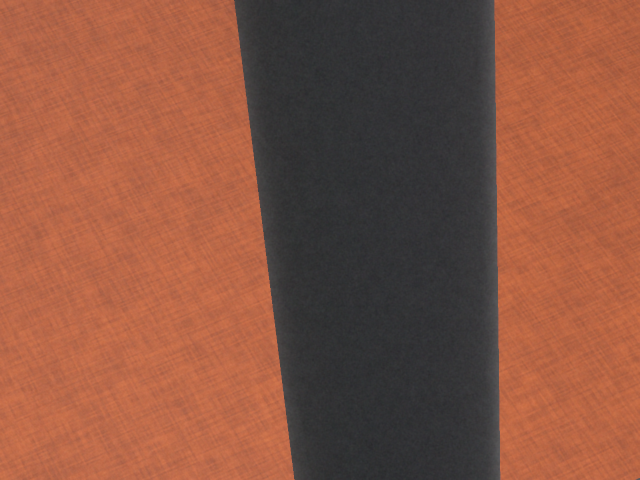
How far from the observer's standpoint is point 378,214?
0.59 metres

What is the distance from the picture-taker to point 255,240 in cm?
214.2

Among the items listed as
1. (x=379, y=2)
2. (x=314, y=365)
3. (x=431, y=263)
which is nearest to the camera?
(x=379, y=2)

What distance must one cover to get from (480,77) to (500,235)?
1571 millimetres

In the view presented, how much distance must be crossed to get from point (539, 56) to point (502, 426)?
1.828 feet

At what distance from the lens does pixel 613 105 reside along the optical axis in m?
2.27

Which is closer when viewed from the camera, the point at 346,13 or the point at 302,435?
the point at 346,13

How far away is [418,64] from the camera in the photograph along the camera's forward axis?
0.56 metres

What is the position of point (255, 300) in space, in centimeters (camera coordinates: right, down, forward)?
(-7.3, 6.8, 208.8)

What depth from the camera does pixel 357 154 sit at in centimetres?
57.8

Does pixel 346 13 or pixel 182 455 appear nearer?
pixel 346 13

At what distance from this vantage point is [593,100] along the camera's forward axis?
227.8 centimetres

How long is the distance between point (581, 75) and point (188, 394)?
2.191 ft

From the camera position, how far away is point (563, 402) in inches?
78.73

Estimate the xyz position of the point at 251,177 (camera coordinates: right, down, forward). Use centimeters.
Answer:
(-8.1, -7.4, 220.3)

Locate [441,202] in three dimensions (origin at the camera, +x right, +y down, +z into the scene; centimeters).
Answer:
(3.9, -1.2, 59.8)

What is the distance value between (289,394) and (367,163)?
0.445 ft

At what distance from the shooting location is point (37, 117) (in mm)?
2265

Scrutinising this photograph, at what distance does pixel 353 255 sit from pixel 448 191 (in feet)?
0.12

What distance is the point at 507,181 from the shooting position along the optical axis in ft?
7.21

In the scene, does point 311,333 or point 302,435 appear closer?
point 311,333

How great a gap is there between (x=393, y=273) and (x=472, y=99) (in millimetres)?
67

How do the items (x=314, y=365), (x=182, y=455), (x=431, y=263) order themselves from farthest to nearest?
(x=182, y=455)
(x=314, y=365)
(x=431, y=263)
